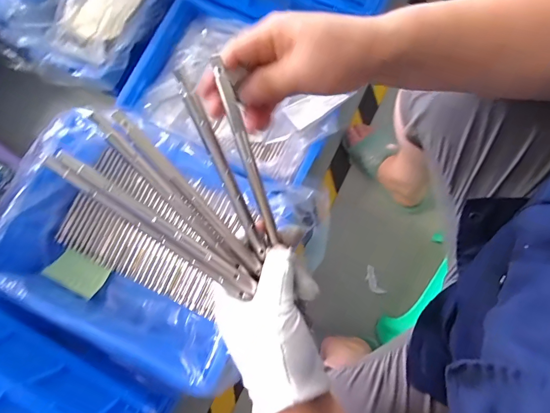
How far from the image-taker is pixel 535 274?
21.2cm

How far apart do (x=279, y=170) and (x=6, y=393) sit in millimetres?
489

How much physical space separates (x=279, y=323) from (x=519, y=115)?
0.30 meters

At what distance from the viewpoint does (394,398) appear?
0.32m

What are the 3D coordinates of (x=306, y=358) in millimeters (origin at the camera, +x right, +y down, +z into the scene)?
(21, 101, 217)

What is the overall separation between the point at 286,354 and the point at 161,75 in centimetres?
66.1

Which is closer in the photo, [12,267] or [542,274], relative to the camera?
[542,274]

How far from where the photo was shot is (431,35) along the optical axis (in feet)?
0.76

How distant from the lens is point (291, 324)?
0.685 feet

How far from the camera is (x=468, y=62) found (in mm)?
260

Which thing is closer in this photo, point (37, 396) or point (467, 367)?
point (467, 367)

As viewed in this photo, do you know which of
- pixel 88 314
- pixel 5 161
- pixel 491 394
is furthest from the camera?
pixel 5 161

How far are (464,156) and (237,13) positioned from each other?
540 mm

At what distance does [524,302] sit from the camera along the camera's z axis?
21.2 cm

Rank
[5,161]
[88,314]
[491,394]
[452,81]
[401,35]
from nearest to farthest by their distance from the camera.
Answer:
[491,394] → [401,35] → [452,81] → [88,314] → [5,161]

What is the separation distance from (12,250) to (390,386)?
0.57 m

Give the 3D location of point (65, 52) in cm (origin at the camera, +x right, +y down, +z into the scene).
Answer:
(-42.1, -31.0, 65.6)

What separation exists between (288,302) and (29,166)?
515mm

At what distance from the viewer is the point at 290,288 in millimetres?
219

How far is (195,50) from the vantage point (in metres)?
0.68

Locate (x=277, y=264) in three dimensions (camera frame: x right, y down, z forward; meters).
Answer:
(0.002, 0.040, 0.228)

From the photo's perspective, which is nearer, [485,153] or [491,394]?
[491,394]

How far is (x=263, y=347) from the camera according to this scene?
0.695 ft
